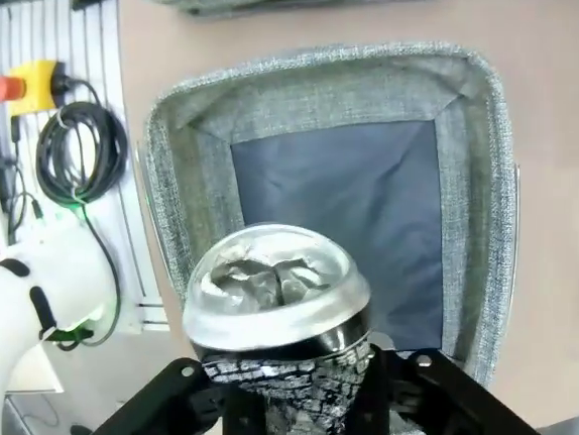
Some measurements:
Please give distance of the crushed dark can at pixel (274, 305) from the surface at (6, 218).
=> Approx. 24.4 in.
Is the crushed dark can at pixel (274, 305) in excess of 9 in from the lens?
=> Nope.
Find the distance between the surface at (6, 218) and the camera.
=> Approx. 19.5 in.
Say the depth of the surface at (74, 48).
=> Approx. 17.1 in.
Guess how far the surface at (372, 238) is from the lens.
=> Approx. 11.4 in.
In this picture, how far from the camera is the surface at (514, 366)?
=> Approx. 12.1 in.
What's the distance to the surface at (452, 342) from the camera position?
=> Approx. 11.4 in.
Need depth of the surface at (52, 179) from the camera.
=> Approx. 18.0 in.
